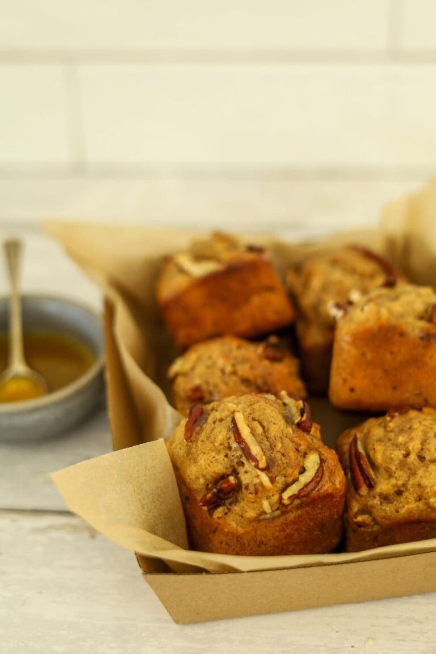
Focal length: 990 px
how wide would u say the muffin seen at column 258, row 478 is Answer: Approx. 2.3 inches.
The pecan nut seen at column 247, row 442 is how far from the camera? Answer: Approx. 13.1 inches.
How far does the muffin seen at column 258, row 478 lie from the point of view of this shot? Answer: Approx. 12.9 inches.
